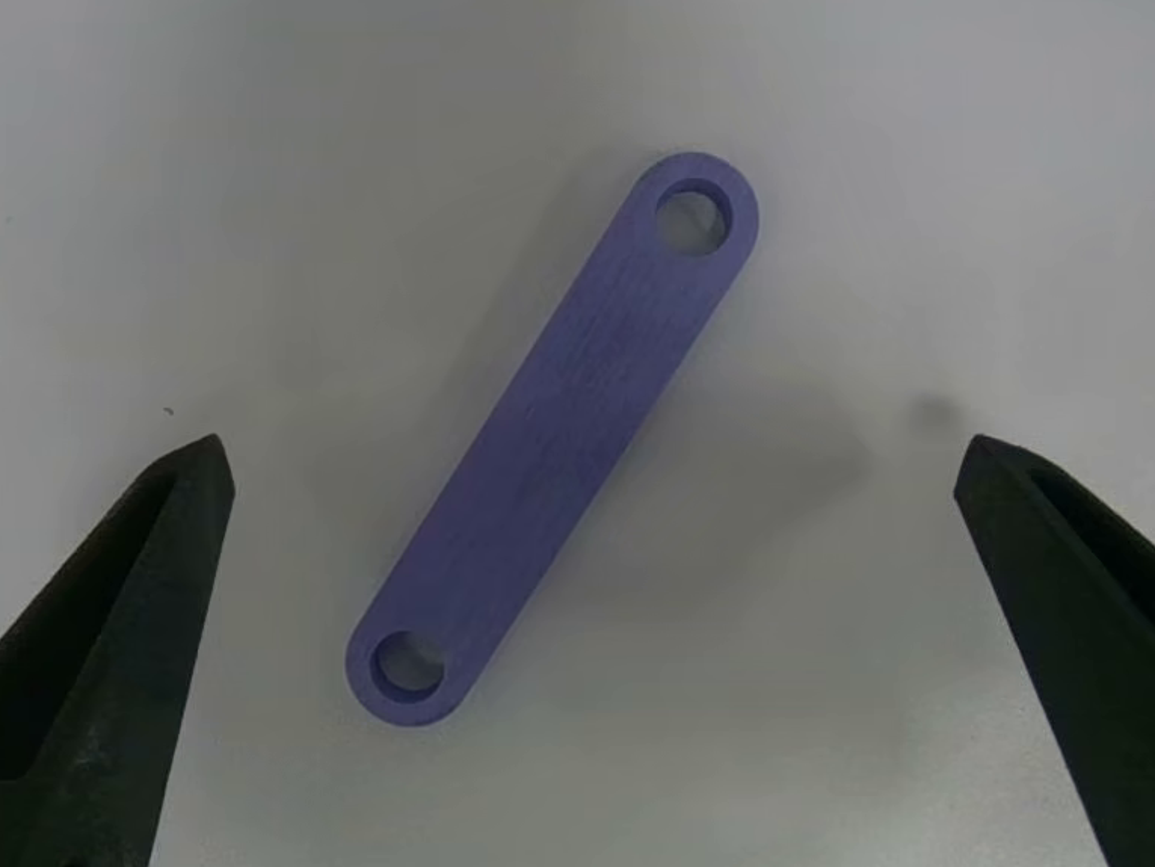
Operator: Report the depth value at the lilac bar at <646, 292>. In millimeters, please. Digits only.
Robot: 130
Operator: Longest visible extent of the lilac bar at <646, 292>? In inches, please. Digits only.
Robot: 3.5
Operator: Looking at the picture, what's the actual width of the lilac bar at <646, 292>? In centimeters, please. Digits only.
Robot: 1.8
